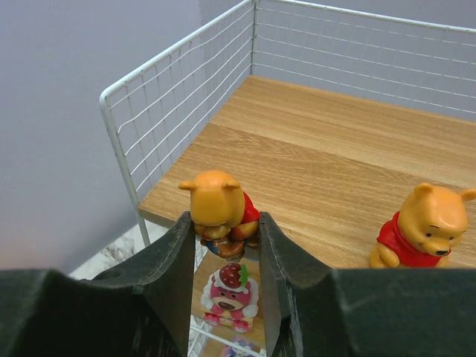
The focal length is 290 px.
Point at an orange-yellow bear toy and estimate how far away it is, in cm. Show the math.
Position in the image: (225, 217)
Edge pixels: (195, 229), (251, 201)
Size in the image = √((251 − 195)² + (229 − 201)²) = 63 px
Physical size ≈ 2.7 cm
Depth = focal length × physical size ÷ size in the image = 290 × 2.7 ÷ 63 = 12.4 cm
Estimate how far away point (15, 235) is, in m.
0.476
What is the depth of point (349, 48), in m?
0.422
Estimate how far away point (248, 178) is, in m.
0.184
